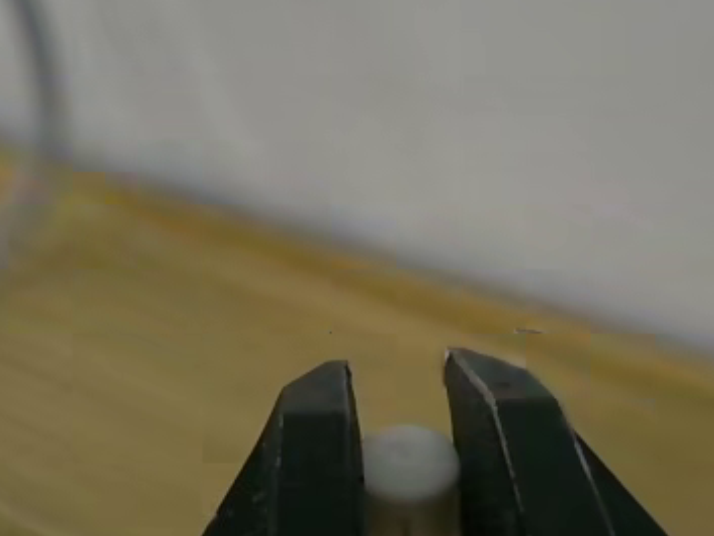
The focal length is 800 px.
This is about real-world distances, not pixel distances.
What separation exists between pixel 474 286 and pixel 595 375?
42mm

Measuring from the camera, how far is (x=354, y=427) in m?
0.079

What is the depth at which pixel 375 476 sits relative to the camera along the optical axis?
0.276 ft

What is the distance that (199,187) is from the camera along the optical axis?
0.246 metres

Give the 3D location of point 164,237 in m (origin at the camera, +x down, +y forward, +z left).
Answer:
(-0.009, 0.238, 0.059)

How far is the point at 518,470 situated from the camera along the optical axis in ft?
0.231

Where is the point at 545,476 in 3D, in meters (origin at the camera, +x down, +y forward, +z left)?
(0.019, 0.070, -0.017)

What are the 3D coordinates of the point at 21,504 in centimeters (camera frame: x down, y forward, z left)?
(5.8, 18.6, 8.2)

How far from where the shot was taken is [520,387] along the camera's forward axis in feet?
0.269

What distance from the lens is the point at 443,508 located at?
0.084 metres

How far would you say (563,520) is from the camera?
0.066m

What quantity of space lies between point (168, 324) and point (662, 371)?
13.2cm

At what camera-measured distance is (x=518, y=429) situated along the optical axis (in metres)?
0.075

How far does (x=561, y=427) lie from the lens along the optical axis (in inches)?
3.00
